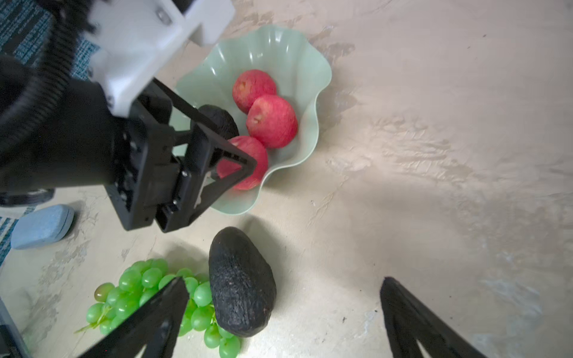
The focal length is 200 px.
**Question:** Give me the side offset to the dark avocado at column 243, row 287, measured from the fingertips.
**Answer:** I'd say 3.1 centimeters to the left.

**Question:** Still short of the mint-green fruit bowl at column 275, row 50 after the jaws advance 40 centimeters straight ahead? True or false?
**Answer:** false

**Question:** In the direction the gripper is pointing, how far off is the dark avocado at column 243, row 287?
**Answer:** Still 4.8 centimeters.

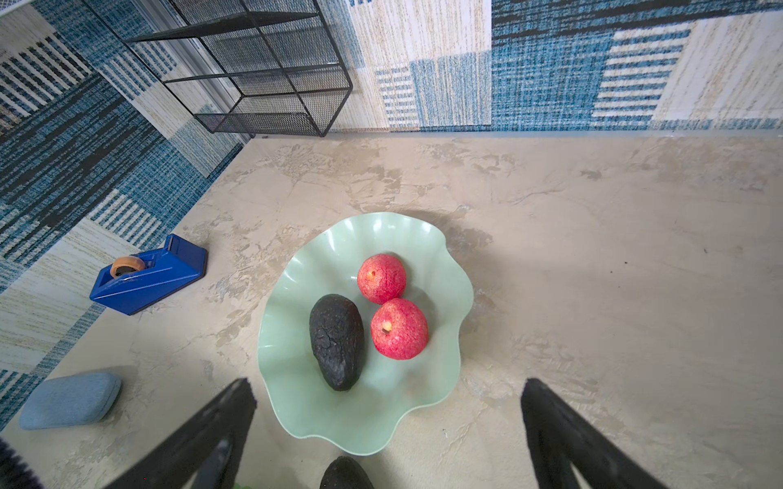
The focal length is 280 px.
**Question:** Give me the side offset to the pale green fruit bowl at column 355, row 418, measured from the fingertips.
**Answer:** I'd say 2.6 centimeters to the left.

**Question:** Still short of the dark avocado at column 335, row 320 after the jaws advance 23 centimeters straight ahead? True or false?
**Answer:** false

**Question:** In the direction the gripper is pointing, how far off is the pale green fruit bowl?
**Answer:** Still 8.9 centimeters.

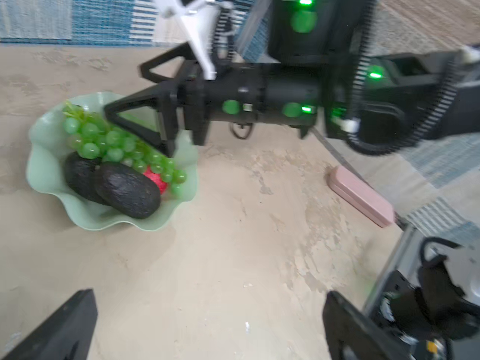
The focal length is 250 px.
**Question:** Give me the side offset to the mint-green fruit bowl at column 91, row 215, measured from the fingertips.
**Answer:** I'd say 14.1 centimeters to the left.

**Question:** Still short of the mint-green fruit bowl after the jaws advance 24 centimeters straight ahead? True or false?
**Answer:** false

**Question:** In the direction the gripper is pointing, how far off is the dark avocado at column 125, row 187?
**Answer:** Still 19.5 centimeters.

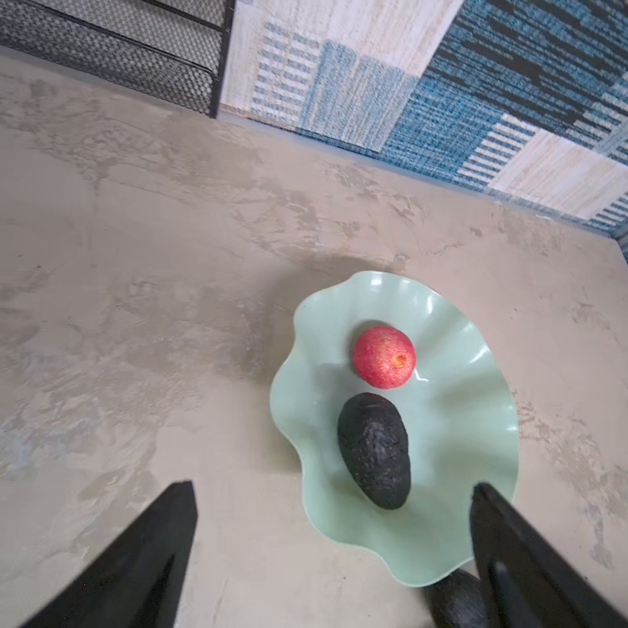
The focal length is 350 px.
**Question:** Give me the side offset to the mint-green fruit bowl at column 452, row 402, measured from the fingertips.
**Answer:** I'd say 12.6 centimeters to the right.

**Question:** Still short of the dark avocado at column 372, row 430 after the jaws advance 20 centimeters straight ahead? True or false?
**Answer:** false

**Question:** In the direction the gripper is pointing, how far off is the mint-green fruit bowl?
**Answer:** Still 21.3 centimeters.

